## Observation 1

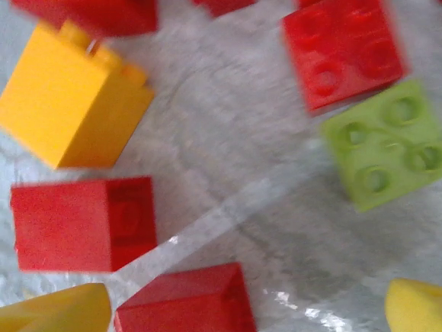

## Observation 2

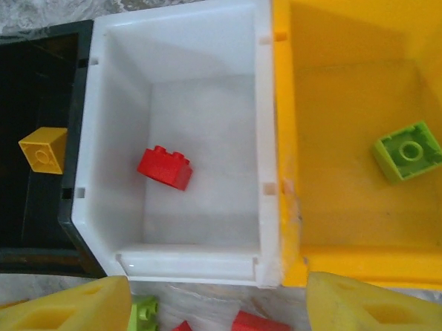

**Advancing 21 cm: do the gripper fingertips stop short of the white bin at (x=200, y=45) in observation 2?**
no

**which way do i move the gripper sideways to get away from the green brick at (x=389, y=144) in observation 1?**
left

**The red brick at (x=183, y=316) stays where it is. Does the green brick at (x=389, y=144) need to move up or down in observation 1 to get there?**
down

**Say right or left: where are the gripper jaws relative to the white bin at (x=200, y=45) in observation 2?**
right

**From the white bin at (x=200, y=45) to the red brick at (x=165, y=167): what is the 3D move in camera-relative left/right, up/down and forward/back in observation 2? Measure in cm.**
left by 2.5 cm / down by 9.1 cm / forward by 0.3 cm

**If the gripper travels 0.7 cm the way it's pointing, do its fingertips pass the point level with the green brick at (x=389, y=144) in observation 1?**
no

